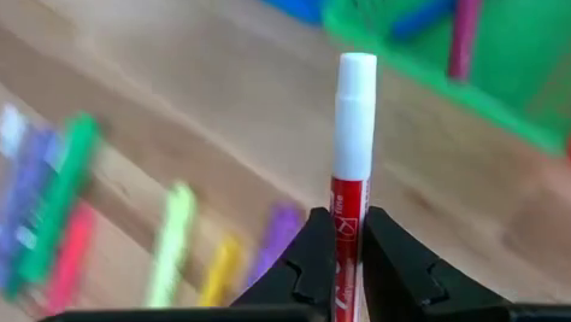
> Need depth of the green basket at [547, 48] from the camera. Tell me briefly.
7.3 inches.
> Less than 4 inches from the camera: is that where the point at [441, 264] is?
yes
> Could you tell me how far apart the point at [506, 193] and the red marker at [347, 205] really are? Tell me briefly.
Around 5.7 inches.
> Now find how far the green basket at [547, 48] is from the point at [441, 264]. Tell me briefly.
Looks like 6.8 inches.
